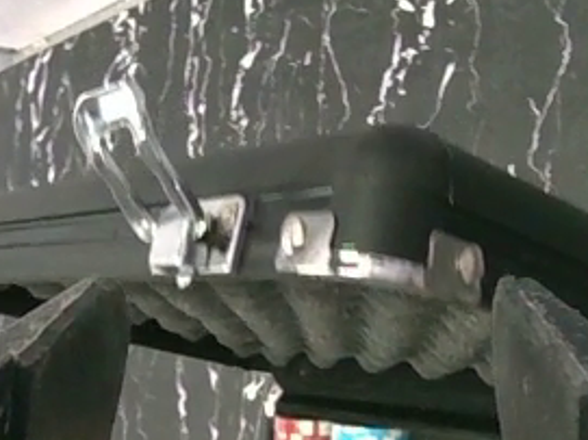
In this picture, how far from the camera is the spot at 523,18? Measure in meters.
0.436 meters
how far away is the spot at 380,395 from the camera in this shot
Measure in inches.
16.9 inches
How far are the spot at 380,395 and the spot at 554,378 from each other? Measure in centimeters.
33.0 centimeters
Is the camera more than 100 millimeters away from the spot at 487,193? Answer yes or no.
Yes
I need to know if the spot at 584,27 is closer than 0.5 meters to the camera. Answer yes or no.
Yes
